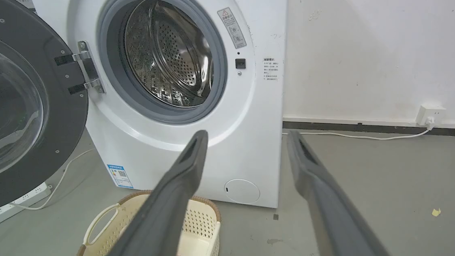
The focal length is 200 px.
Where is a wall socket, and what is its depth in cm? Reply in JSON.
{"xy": [431, 110], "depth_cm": 86.2}
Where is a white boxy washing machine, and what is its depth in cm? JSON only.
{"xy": [150, 63], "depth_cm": 67.8}
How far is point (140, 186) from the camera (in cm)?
71.3
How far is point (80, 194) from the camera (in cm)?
78.0
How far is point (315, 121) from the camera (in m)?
1.031
